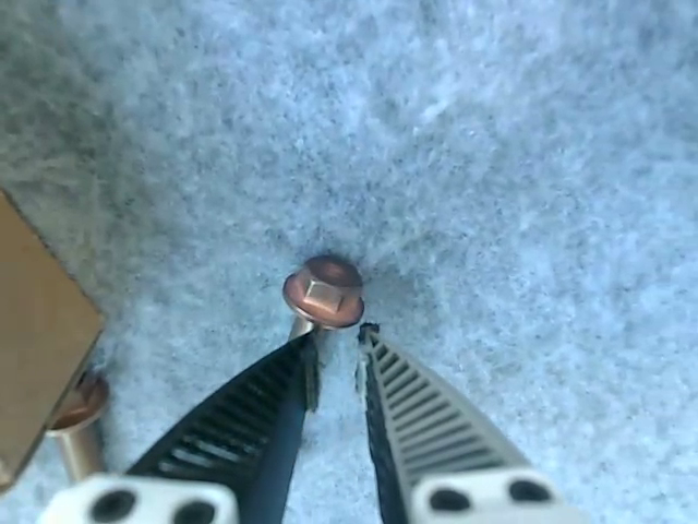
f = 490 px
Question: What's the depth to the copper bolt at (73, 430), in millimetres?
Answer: 132

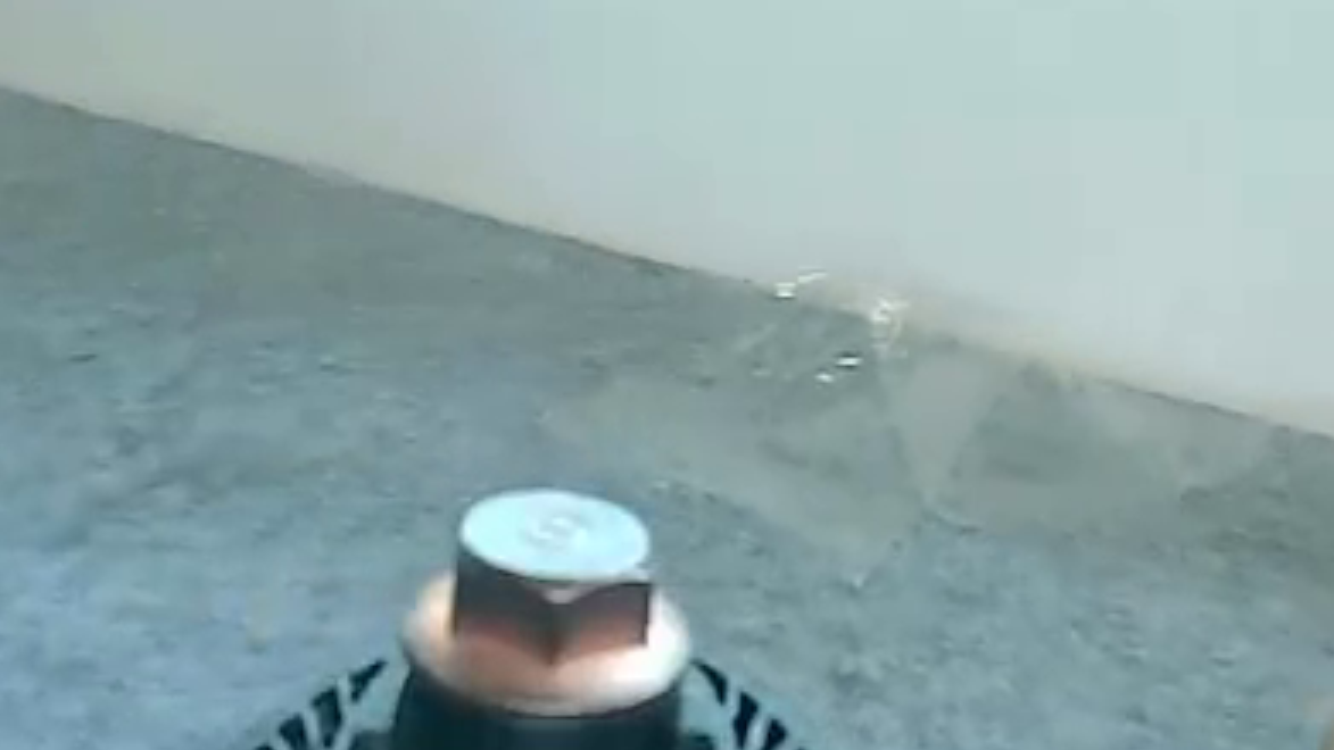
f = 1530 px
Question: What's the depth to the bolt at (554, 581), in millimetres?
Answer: 107

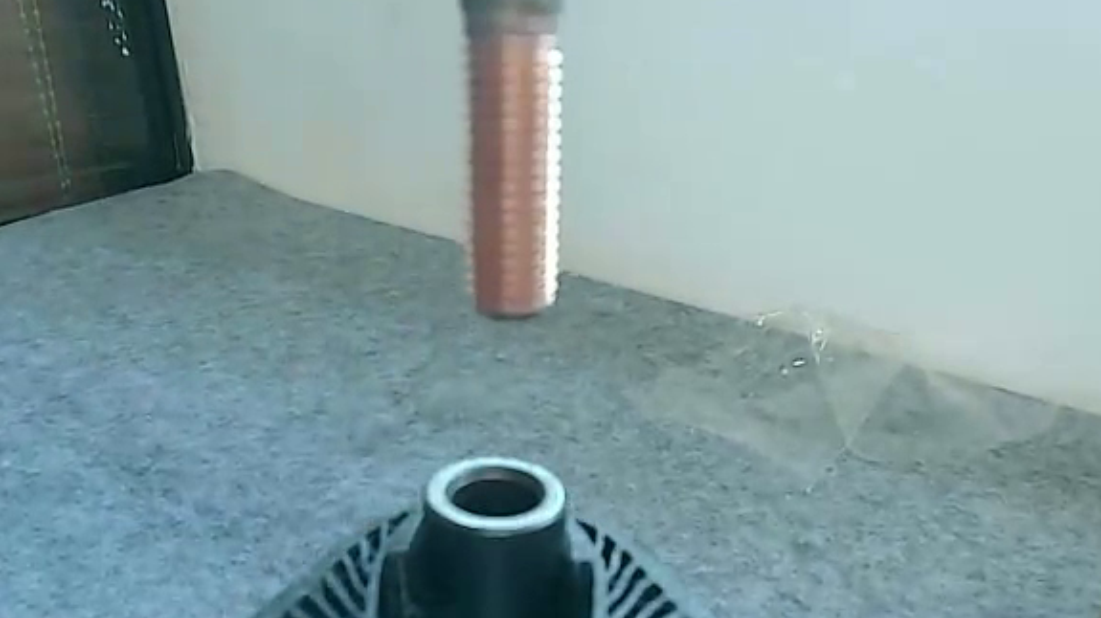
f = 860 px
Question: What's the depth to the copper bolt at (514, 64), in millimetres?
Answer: 81

